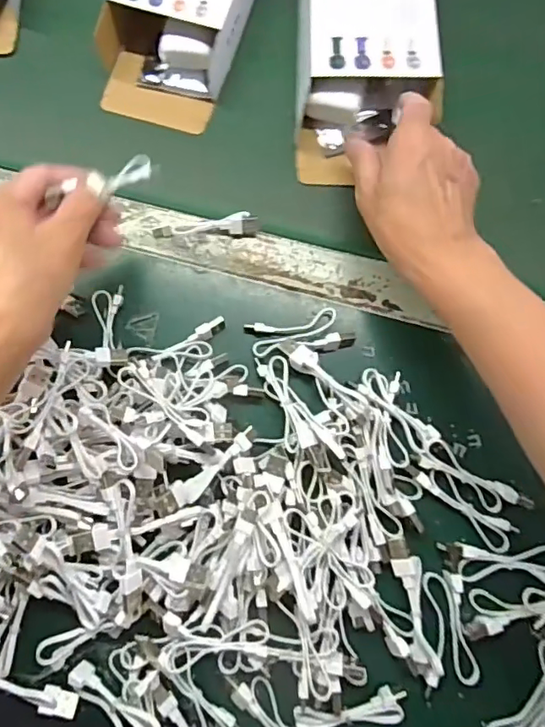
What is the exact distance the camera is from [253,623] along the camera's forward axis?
36.1 centimetres

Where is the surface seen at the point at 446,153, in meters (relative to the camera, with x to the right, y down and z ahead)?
(0.112, -0.138, 0.353)

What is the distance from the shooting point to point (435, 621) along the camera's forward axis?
1.234 feet

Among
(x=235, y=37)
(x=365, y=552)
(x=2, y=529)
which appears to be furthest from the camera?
(x=235, y=37)

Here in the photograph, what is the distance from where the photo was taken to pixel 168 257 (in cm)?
41.1

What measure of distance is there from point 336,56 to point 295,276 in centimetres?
17.2

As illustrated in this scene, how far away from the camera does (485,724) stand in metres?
0.373

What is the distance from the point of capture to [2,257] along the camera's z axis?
26.2 cm

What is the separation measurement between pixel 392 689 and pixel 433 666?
0.093 feet

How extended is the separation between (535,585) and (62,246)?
13.81 inches

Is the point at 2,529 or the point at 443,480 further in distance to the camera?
the point at 443,480

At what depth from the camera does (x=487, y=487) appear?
1.282 feet

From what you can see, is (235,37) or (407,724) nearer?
(407,724)

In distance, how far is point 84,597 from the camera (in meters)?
0.337

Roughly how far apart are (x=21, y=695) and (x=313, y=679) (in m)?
0.175

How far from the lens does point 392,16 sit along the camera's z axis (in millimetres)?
407

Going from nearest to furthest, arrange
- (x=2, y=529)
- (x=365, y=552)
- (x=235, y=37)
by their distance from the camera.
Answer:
(x=2, y=529)
(x=365, y=552)
(x=235, y=37)

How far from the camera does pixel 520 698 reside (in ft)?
1.220

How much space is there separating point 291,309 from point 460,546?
0.186 meters

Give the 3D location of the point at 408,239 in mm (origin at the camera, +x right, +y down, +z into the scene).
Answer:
(84, -80, 348)

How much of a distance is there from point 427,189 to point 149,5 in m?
0.266

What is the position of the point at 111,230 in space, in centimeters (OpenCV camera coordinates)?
(-10.3, -8.6, 33.3)

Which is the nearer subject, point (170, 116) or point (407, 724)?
point (407, 724)
